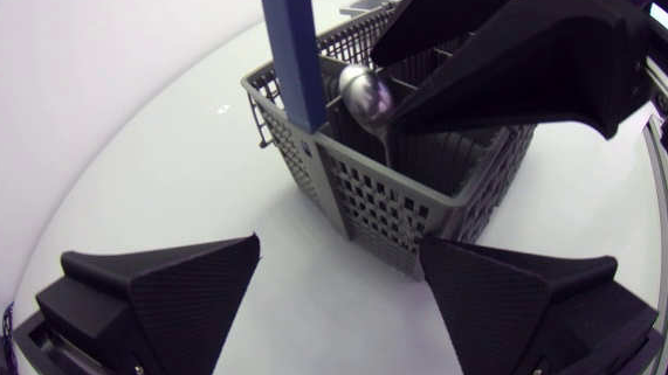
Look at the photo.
From the camera's point of view, is point (420, 310) more than 8 centimeters away? True or false?
=> True
How far does the camera sit from point (360, 285) in centimeters? Leave out the unit.
=> 18.5
Can you tell how far the spoon at (367, 97) is from the camera in centimeters? Leave out the unit.
=> 11.8
Which one is more distant from the lens: point (174, 124) or point (362, 186)?
=> point (174, 124)
Estimate how far from the lens point (257, 311) is. (in centimeters) Leave out the unit.
=> 18.5
